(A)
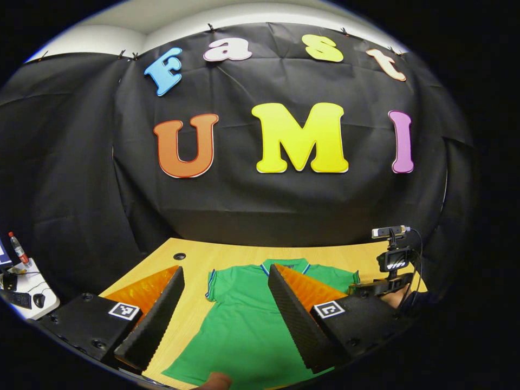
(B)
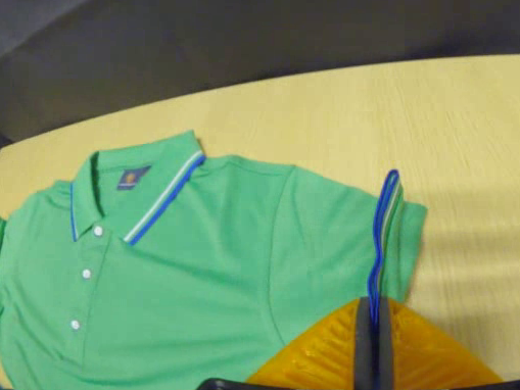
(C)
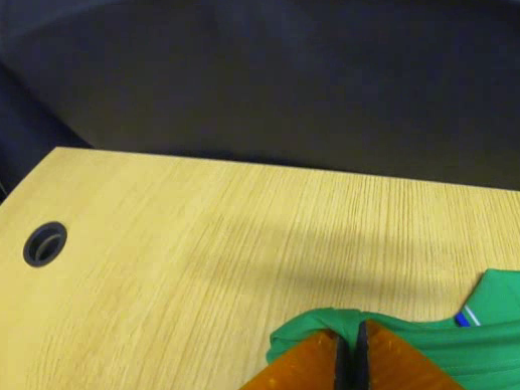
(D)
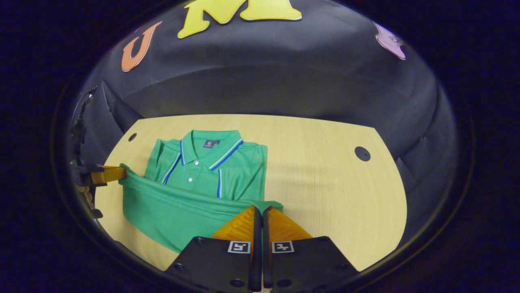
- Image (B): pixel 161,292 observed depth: 21.0 cm
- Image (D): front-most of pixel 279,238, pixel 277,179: pixel 279,238
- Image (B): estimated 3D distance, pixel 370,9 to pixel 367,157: 18.2 cm
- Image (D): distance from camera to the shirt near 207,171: 25.6 cm
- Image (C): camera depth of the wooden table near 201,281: 22.8 cm
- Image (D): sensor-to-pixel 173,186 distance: 21.7 cm
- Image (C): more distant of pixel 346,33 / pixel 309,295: pixel 309,295
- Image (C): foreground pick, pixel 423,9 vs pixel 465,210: pixel 423,9
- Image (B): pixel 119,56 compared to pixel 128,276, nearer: pixel 128,276
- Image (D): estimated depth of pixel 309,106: 35.8 cm
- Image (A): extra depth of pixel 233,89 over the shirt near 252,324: 26.8 cm
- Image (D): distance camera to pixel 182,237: 14.5 cm
